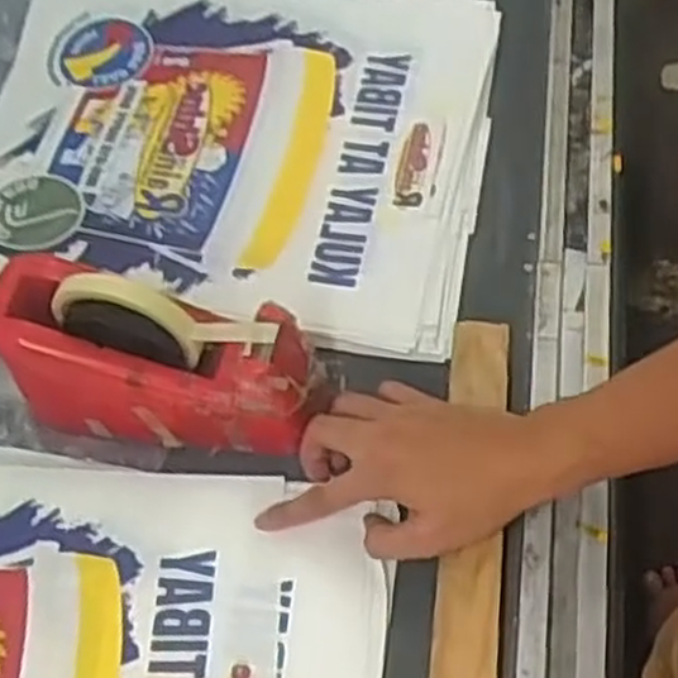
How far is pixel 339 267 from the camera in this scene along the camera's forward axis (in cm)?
73.3

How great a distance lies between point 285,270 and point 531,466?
0.26m

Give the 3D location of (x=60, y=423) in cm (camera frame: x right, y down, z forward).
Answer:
(-19.2, 5.8, 69.6)

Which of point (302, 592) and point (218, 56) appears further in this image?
point (218, 56)

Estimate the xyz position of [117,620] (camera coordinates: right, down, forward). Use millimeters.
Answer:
(-135, 172, 607)

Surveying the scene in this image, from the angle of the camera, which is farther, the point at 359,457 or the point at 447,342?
the point at 447,342

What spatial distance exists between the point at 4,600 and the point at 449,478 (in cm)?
28.6

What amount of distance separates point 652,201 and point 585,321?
3.628 feet

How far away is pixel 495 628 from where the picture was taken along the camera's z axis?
0.56 m

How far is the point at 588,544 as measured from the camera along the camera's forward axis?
586 millimetres

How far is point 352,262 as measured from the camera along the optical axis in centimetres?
73.6

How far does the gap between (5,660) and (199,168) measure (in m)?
0.39

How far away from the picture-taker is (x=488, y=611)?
57.2cm

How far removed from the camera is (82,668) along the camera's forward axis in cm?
59.4

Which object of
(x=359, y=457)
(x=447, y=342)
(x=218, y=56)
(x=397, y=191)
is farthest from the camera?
(x=218, y=56)

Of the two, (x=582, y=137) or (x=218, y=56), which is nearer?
(x=582, y=137)

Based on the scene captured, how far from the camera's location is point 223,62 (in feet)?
2.84

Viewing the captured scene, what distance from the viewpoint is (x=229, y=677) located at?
0.58 meters

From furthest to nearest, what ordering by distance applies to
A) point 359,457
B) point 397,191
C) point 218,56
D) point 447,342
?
1. point 218,56
2. point 397,191
3. point 447,342
4. point 359,457

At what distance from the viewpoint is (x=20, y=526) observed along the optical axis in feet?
2.10

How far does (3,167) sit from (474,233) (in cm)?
38.1

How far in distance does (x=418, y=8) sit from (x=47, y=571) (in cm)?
54.1

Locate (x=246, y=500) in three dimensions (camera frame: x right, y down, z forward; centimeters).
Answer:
(-5.9, 10.3, 63.7)
